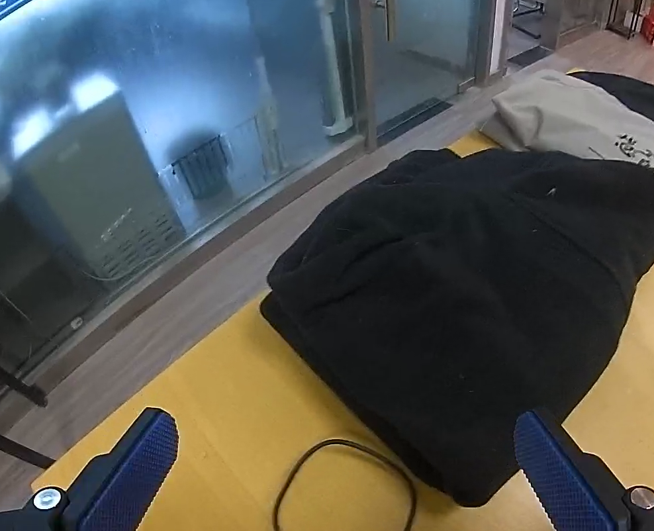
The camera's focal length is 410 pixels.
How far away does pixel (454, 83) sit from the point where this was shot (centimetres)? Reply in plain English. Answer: Looking through the camera, pixel (454, 83) is about 201.6 centimetres away.
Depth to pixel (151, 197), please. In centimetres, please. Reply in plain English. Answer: Pixel (151, 197) has a depth from the camera of 126.4 centimetres.
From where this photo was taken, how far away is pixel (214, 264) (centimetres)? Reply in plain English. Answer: In this image, the depth of pixel (214, 264) is roughly 149.0 centimetres.
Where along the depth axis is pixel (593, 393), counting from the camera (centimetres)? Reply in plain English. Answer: Along the camera's viewing axis, pixel (593, 393) is 34.6 centimetres out.
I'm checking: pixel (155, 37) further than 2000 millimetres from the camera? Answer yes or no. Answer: no
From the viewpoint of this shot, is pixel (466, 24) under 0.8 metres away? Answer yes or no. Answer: no
